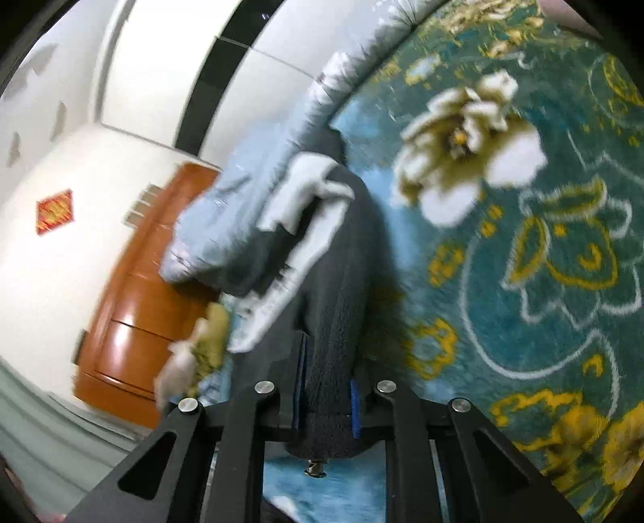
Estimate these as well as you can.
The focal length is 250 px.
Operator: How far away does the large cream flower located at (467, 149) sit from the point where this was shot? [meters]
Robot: 0.140 meters
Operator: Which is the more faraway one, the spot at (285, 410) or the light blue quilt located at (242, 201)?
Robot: the light blue quilt located at (242, 201)
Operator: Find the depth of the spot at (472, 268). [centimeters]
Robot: 11.8 centimeters
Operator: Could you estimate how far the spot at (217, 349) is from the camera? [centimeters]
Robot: 63.9 centimeters
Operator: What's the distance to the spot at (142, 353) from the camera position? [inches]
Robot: 33.1 inches
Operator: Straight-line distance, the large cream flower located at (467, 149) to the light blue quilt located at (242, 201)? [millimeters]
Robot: 880 millimeters
